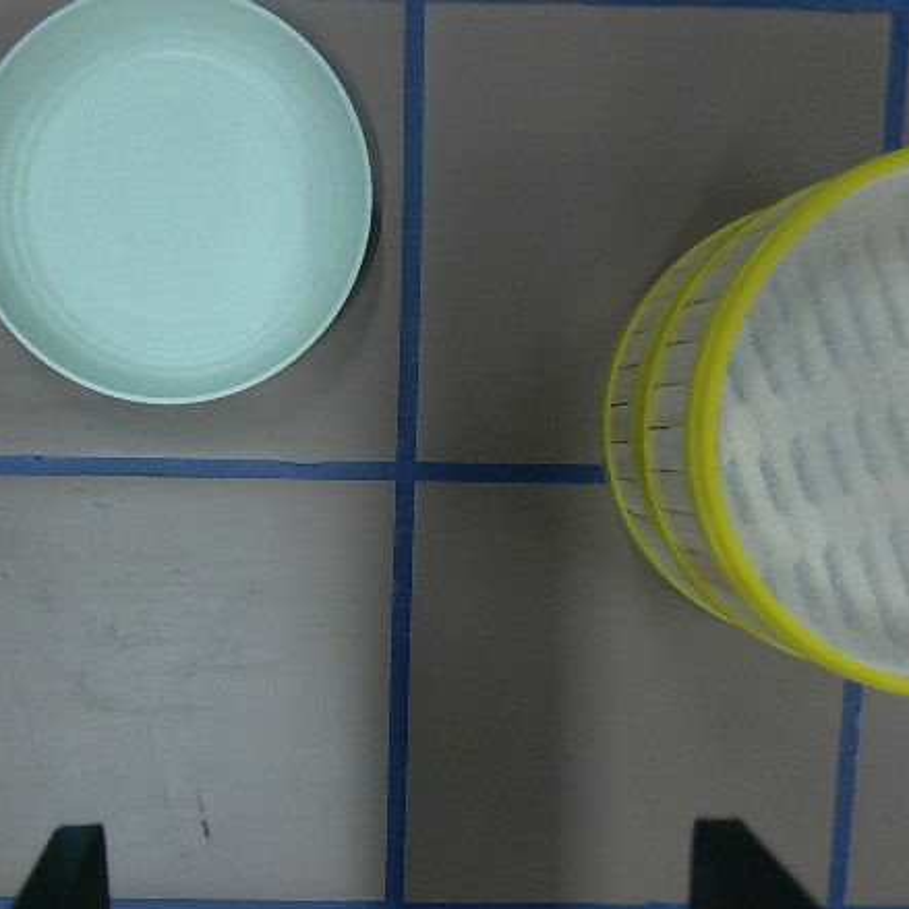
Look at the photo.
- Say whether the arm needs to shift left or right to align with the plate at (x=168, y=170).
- left
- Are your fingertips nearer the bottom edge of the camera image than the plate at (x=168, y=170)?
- Yes.
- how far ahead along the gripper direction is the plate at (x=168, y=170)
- 13.6 in from the fingertips.
